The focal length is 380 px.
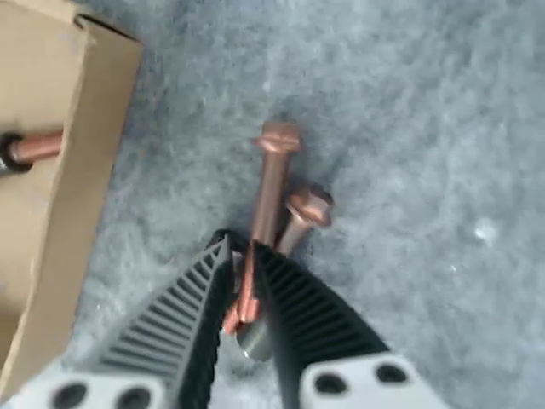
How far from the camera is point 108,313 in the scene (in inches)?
6.70

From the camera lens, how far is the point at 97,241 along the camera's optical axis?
16.2 cm

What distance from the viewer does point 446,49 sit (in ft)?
0.402

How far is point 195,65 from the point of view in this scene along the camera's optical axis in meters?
0.135

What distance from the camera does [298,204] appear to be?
0.140 metres

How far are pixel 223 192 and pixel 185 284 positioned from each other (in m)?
0.050

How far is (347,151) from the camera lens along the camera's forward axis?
135 millimetres

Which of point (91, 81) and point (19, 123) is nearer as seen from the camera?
point (91, 81)

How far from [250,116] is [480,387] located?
0.136m

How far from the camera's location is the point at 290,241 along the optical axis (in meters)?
0.146

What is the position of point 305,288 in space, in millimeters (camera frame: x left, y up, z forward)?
(-9, -22, 105)

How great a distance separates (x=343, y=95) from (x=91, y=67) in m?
0.082

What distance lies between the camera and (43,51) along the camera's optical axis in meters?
0.150

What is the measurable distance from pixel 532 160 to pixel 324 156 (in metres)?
0.068

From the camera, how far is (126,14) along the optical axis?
0.136m

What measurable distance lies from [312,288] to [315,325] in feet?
0.046

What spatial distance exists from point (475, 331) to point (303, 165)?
0.090m

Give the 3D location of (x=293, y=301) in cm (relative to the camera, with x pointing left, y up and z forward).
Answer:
(-0.6, -2.4, 10.1)

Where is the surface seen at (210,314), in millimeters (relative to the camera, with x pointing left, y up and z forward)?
(16, -28, 99)
